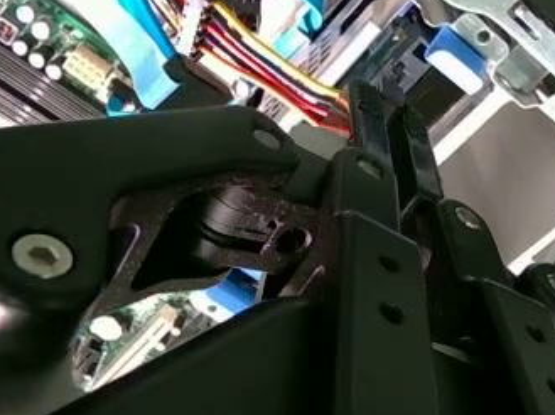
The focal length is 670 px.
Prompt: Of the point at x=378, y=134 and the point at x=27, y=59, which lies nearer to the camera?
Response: point at x=378, y=134

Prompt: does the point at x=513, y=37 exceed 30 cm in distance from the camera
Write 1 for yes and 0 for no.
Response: 0

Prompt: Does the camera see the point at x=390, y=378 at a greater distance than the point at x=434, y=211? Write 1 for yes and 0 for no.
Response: 0

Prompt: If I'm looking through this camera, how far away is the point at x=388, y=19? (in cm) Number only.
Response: 18.4

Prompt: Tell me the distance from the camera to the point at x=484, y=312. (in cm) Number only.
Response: 9.7

